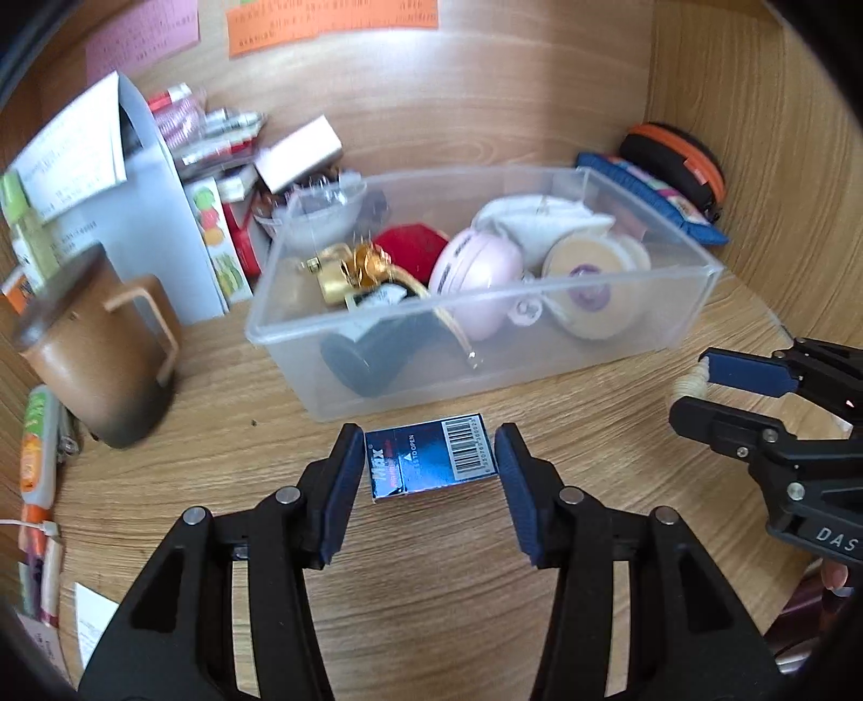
1. How wide do my fingers need to spread to hold the barcode at column 466, row 447?
approx. 1.5 centimeters
2. Pick the farther one: the pink round case at column 475, row 275 or the barcode at column 466, row 447.
the pink round case
